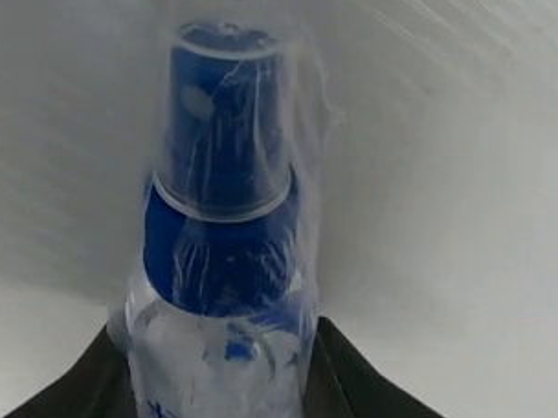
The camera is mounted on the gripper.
Guess how far pixel <525, 145> is from the lens. I need it in centimetres. Answer in a sentence.
Pixel <525, 145> is at a depth of 12.0 centimetres.

From this vantage point, how far off is pixel <292, 255> in centimetres? Answer in a sentence.
Pixel <292, 255> appears at a camera distance of 10.7 centimetres.

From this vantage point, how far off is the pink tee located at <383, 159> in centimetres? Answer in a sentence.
I don't see any pink tee in this image.

